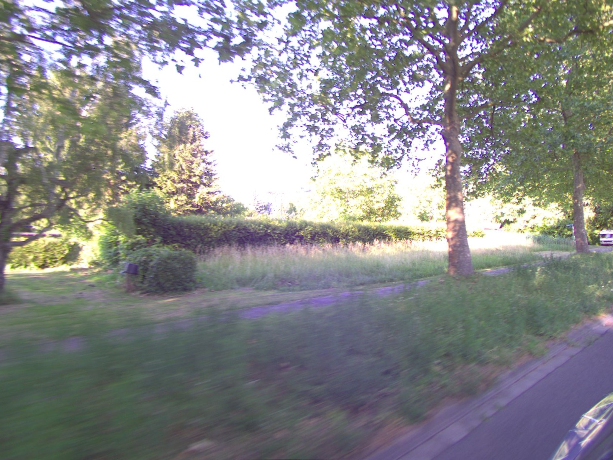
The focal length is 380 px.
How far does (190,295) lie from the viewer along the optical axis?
531 inches

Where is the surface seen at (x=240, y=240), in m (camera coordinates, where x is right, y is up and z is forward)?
(-3.98, -0.62, 22.75)

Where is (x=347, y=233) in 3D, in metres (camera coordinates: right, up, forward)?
(3.04, -0.24, 28.63)

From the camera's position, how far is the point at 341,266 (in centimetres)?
1869

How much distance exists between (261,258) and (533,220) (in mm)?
51425

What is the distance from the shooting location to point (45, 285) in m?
15.3

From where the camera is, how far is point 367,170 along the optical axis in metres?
33.5

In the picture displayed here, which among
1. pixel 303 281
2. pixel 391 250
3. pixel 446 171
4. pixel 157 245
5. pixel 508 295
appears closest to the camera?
pixel 508 295

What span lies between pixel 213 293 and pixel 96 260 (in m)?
11.7

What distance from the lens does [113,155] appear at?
12.7 m

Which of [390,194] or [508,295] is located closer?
[508,295]

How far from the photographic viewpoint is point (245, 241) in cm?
2293

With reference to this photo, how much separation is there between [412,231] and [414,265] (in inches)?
511

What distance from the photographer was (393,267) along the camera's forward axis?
20.5 meters

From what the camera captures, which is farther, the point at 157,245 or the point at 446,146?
the point at 157,245

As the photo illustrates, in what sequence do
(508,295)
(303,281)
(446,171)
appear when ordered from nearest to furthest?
1. (508,295)
2. (446,171)
3. (303,281)

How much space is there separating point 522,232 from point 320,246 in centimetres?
3934

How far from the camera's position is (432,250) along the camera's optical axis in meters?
25.6

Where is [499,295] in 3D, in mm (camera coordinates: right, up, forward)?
(3863, -1264, 7831)

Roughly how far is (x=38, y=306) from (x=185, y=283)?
4770 millimetres

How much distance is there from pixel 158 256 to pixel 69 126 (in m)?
6.71

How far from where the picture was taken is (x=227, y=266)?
55.8 ft

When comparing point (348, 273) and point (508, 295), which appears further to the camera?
point (348, 273)
